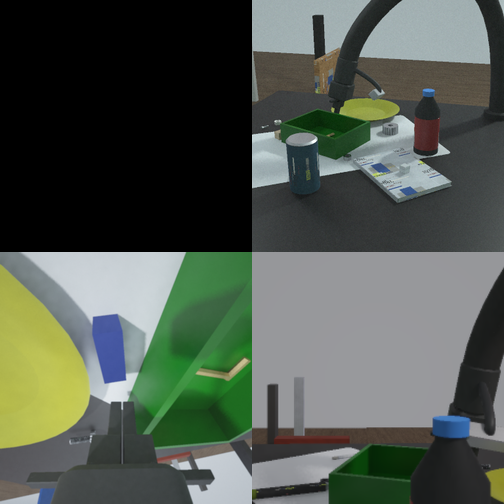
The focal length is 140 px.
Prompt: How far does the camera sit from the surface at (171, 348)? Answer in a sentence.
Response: It's about 9.5 cm away.

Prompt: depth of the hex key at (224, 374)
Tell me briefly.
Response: Approximately 16.6 cm.

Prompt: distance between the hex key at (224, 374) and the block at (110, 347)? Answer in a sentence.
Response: The distance is about 14.8 cm.

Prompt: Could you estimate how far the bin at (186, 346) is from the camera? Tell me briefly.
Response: Roughly 8.1 cm from the viewpoint.

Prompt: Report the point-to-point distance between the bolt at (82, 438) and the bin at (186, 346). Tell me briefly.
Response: 20.8 cm or so.

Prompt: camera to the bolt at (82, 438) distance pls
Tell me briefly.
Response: Roughly 21.9 cm from the viewpoint.

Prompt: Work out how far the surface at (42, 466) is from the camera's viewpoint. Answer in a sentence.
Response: I'd say 31.8 cm.

